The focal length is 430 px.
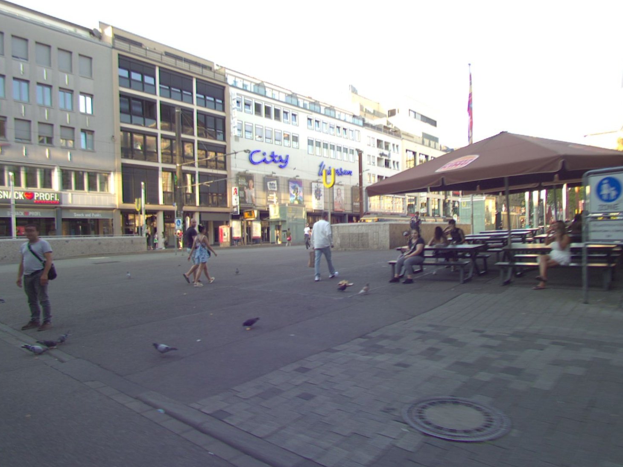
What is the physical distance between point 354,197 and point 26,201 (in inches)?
1817

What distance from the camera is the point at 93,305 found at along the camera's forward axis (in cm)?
876

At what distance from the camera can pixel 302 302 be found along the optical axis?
8.55 meters

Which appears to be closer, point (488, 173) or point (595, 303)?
point (595, 303)

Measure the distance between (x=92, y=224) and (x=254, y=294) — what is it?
3850 cm

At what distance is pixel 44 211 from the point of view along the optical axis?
35.5 m

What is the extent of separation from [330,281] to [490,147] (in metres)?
4.95

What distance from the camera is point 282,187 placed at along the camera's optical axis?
5687 centimetres

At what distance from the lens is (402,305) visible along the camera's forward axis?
7797 millimetres

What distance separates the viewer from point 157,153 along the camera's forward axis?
43.1m

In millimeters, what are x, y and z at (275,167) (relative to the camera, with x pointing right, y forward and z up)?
(-4797, 56069, 8465)

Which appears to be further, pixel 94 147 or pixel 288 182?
pixel 288 182

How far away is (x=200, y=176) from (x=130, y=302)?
3971cm

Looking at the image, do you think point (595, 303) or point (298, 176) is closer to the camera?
point (595, 303)

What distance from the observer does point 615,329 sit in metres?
5.67

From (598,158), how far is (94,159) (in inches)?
1554

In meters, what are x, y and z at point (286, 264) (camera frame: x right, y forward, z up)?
(-1.00, 16.72, -1.18)

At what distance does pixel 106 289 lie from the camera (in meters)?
11.0

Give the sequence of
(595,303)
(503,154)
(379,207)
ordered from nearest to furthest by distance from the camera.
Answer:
(595,303) → (503,154) → (379,207)

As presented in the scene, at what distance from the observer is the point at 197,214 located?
153ft

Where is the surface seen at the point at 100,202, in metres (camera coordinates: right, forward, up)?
(-19.24, 38.57, 2.76)

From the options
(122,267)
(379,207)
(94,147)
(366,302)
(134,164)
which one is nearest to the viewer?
(366,302)

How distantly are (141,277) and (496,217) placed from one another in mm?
46547
